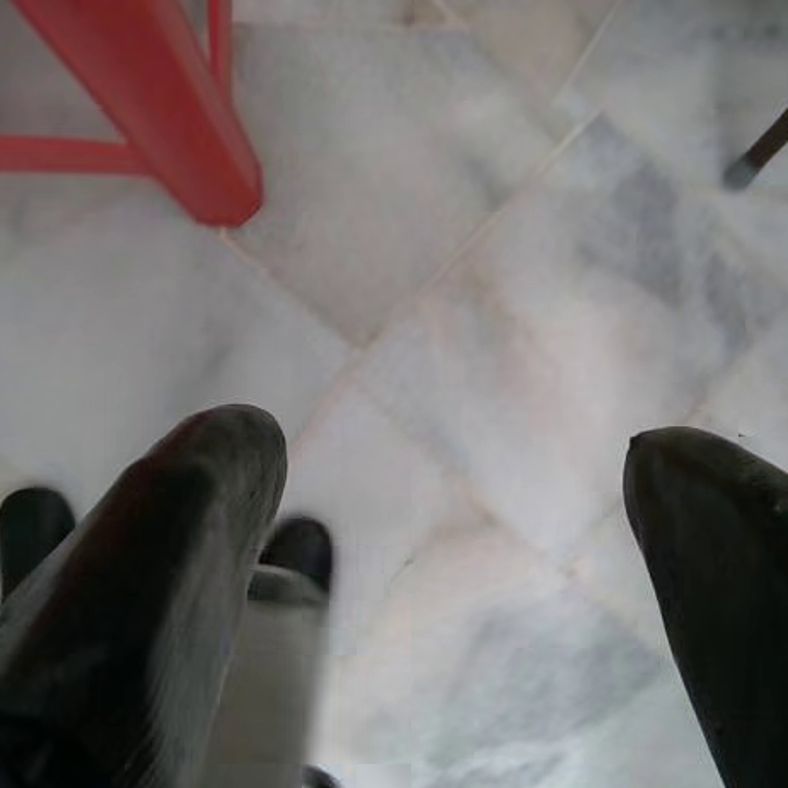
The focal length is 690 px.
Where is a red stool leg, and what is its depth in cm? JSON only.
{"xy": [132, 50], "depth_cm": 39.0}
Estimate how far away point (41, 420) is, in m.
0.622
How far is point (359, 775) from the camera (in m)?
0.622
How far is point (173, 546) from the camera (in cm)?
6.5
